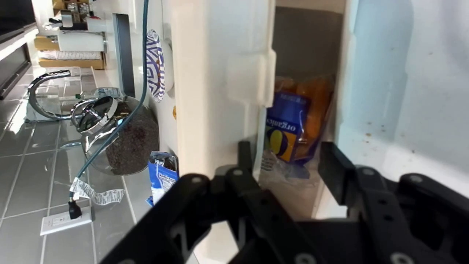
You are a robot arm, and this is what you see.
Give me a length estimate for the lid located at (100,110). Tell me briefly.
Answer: Maybe 0.130 m.
